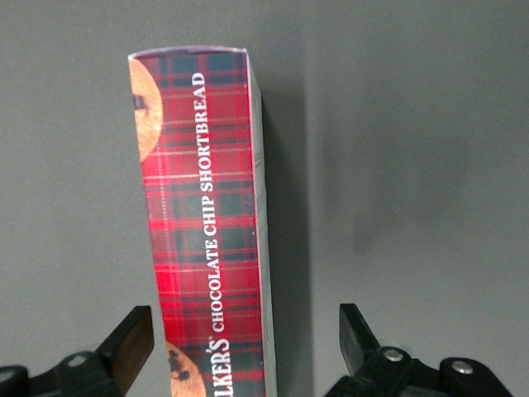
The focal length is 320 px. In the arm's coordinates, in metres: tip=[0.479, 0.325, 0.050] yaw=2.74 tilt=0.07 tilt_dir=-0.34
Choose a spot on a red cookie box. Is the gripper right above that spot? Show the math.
Red cookie box: pixel (202, 224)
Going straight down, the gripper lands at: (243, 305)
Error right in the picture ≈ -0.008 m
Error up in the picture ≈ 0.052 m
Picture right, in the arm's axes = (cos(yaw), sin(yaw)) = (cos(2.74), sin(2.74)) = (-0.920, 0.391)
Picture up, in the arm's axes = (-sin(yaw), cos(yaw)) = (-0.391, -0.920)
Move = error right × picture right + error up × picture up = -0.008 × (-0.920, 0.391) + 0.052 × (-0.391, -0.920) = (-0.013, -0.051) m
Target = tip + move = (0.479, 0.325) + (-0.013, -0.051) = (0.466, 0.274) m
Distance to move = √((-0.013)² + (-0.051)²) = 0.053 m
Lined up (within 0.02 m)? 0.053 ≥ 0.02, so no
